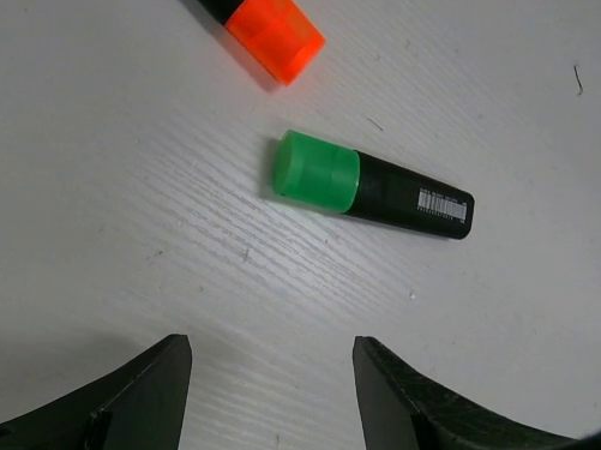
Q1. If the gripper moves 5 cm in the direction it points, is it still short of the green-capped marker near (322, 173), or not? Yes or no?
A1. Yes

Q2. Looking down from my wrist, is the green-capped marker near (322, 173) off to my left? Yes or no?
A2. No

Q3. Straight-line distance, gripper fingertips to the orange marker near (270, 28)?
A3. Approx. 11.8 cm

